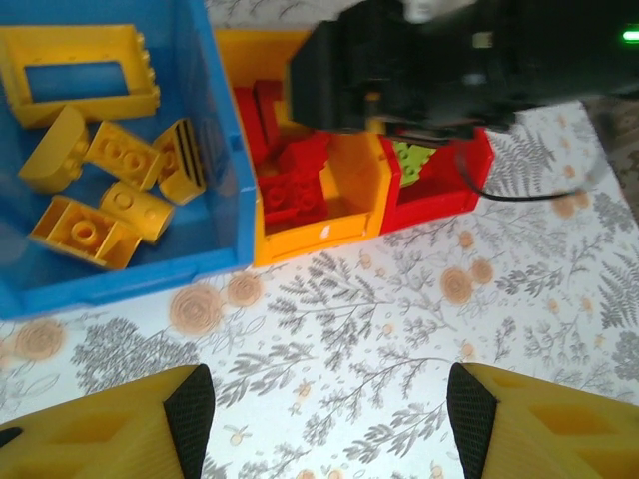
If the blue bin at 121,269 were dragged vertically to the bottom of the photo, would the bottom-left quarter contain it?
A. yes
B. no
A
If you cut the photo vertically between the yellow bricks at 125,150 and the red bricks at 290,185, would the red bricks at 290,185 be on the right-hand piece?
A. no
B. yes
B
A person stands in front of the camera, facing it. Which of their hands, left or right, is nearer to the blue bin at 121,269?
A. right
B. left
A
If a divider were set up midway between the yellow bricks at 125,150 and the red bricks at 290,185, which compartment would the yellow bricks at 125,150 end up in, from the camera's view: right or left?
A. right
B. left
B
